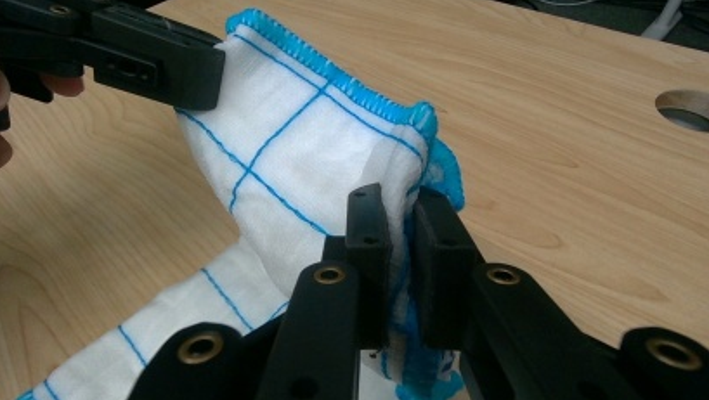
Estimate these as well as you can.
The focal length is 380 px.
Which of these two is further from the camera: the surface at (300, 16), the surface at (49, 59)? The surface at (300, 16).
Work out how far the surface at (325, 227) is from the camera's viewpoint. 102 mm.
What is the distance between the camera and the surface at (416, 25)? 380 mm.
So how far away from us is the surface at (40, 219) in this picture? 251 mm.
How far into the scene is the surface at (80, 25), counting from the camera? 117 mm.
Depth estimate for the surface at (189, 179), please. 265 mm.
distance the surface at (416, 25) and the surface at (40, 219) 357 mm.
